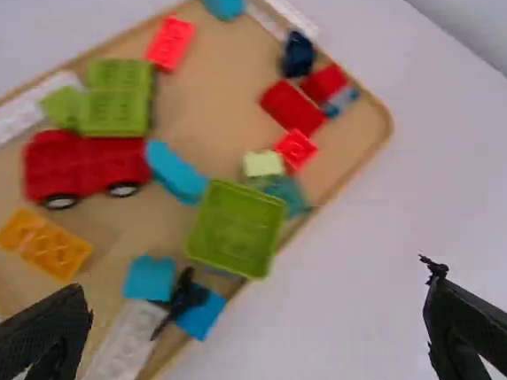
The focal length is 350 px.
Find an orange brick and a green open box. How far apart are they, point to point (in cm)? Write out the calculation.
Orange brick: pixel (43, 244), depth ≈ 25.2 cm
Green open box: pixel (236, 228), depth ≈ 27.7 cm
Offset across the image ≈ 14.0 cm
Depth offset = 27.7 - 25.2 = 2.5 cm
Total distance = sqrt(offset across the image^2 + depth offset^2) = sqrt(14.0^2 + 2.5^2) = 14.2 cm
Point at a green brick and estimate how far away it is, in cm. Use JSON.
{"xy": [116, 97], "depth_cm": 29.3}
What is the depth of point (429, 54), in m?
0.434
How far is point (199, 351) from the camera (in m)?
0.262
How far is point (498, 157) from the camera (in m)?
0.386
